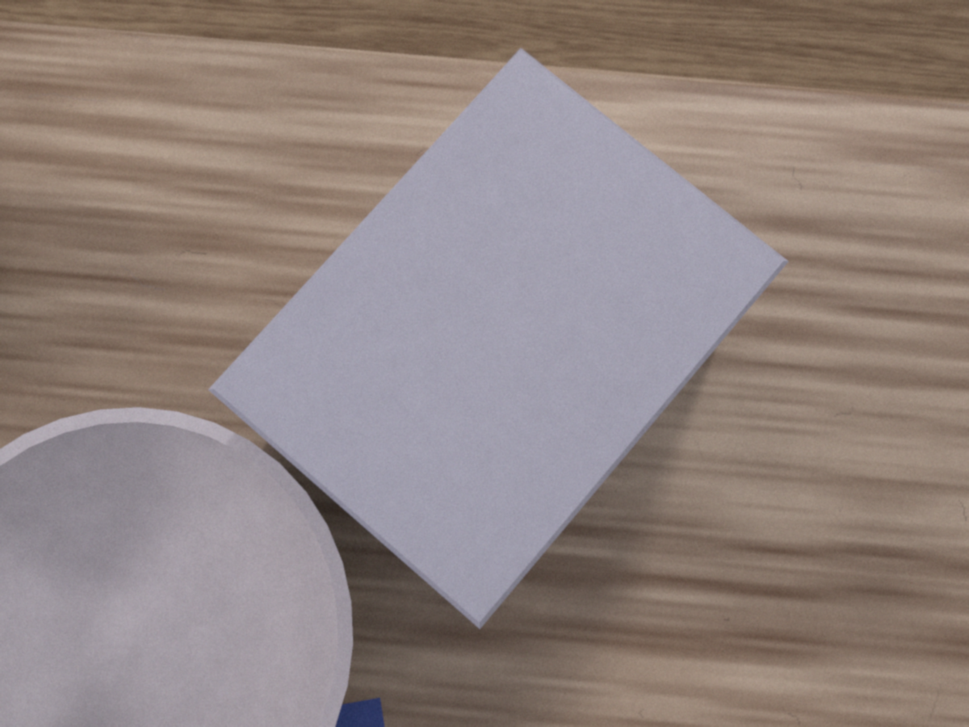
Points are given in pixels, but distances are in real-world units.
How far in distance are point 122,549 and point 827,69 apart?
1090mm

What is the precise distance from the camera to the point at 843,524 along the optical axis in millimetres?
272

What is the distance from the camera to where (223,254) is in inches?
11.20

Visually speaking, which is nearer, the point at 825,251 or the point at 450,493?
the point at 450,493

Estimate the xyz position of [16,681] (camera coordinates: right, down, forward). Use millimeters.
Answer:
(-101, 69, 258)

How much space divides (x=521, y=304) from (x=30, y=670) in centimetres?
13.8

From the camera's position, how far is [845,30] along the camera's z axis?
3.998 feet

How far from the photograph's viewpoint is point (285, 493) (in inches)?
9.65

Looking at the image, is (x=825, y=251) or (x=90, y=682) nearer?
(x=90, y=682)

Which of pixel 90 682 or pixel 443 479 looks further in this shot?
pixel 90 682

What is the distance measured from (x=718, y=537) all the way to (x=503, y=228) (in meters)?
0.097

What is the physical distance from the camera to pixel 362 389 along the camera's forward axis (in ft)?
0.697

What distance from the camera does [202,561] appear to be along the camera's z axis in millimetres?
266

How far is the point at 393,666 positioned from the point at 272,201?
0.113m

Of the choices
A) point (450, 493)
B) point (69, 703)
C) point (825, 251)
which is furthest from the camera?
point (825, 251)

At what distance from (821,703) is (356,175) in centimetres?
16.2

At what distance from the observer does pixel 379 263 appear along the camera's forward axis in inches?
8.54

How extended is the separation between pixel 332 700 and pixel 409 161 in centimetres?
12.8

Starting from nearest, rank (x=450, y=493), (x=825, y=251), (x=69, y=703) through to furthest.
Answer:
(x=450, y=493) → (x=69, y=703) → (x=825, y=251)

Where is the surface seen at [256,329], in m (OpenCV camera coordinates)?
(-0.054, -0.008, 0.281)

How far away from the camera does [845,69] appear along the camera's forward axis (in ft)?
3.972

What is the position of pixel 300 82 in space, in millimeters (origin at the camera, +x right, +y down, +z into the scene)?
(-45, -69, 293)

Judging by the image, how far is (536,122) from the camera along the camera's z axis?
0.222m
